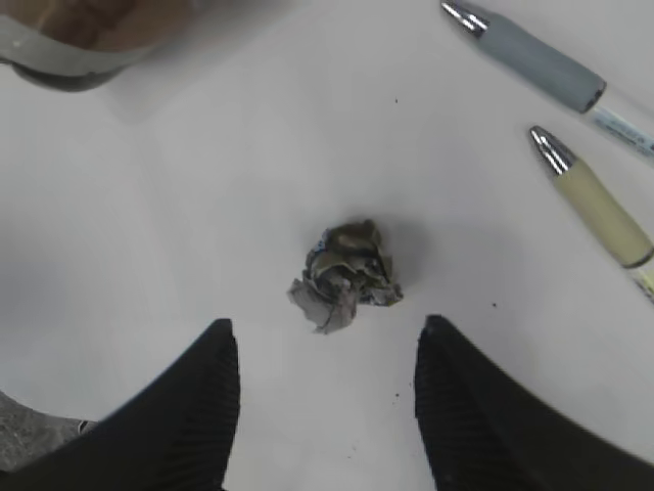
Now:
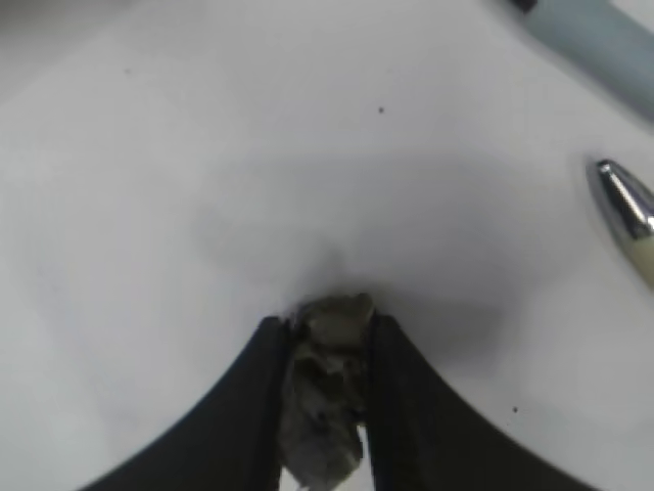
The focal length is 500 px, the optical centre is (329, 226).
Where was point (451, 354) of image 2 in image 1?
[446, 265]
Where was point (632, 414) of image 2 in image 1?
[573, 307]
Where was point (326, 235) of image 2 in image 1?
[361, 184]
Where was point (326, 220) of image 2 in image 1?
[361, 174]
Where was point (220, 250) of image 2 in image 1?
[292, 196]
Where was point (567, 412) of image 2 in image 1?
[528, 306]
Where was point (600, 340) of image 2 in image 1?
[545, 251]
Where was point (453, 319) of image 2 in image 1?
[446, 240]
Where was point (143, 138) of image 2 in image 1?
[246, 124]
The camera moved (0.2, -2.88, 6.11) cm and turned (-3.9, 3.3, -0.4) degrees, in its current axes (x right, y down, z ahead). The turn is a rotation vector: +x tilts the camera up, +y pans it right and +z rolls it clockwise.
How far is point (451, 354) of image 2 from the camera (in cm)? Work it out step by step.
In image 1: (446, 265)
Lens distortion: small
With the camera's turn undone = (446, 265) rotated by (3.9, -3.3, 0.4) degrees = (416, 231)
Parallax in y = 231 - 354 = -123 px
Pixels from centre = 231 - 226 = 5 px
Depth = (focal length × move down - pixels from centre × move ahead) / parallax = (500 × (-2.88) - 5 × 6.11) / (-123) = (-1440 - 30.55) / (-123) = -1470.55 / (-123) = 12.0 cm
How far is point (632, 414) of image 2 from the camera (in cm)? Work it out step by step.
In image 1: (573, 307)
Lens distortion: small
With the camera's turn undone = (573, 307) rotated by (3.9, -3.3, 0.4) degrees = (536, 272)
Parallax in y = 272 - 414 = -142 px
Pixels from centre = 272 - 226 = 46 px
Depth = (focal length × move down - pixels from centre × move ahead) / parallax = (500 × (-2.88) - 46 × 6.11) / (-142) = (-1440 - 281.06) / (-142) = -1721.06 / (-142) = 12.1 cm
